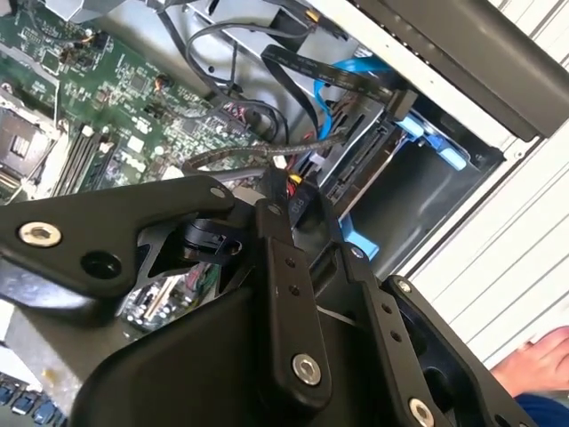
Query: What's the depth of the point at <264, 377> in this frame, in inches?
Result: Approx. 2.5 inches
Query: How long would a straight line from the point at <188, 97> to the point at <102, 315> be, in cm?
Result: Approx. 29.1 centimetres
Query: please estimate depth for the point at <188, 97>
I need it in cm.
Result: Approx. 32.4 centimetres
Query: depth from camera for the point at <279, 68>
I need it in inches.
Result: Approx. 8.5 inches
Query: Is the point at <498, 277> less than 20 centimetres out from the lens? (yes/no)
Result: No
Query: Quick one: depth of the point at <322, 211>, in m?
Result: Approx. 0.144 metres
